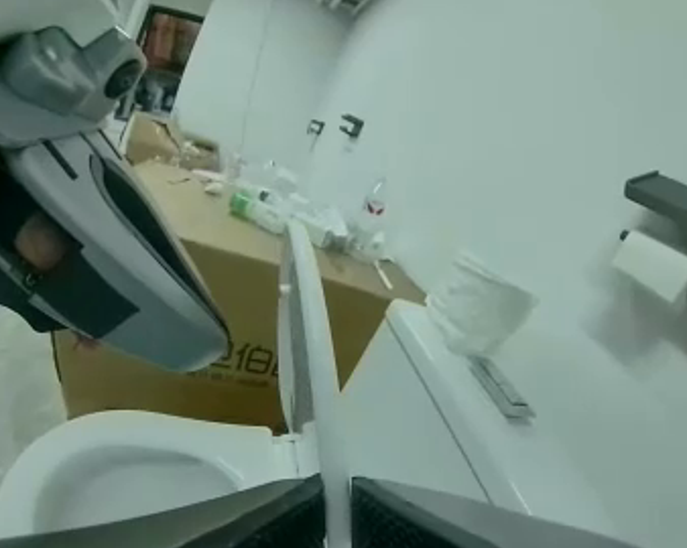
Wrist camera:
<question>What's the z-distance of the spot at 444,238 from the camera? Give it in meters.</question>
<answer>0.794m</answer>
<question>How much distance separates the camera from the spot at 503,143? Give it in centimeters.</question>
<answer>68.8cm</answer>
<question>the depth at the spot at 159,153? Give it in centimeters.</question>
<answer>229.4cm</answer>
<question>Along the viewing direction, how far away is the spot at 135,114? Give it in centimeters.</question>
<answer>227.9cm</answer>
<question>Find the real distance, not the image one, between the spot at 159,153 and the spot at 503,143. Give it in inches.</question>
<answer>101.0in</answer>
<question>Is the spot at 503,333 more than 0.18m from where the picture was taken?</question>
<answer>yes</answer>
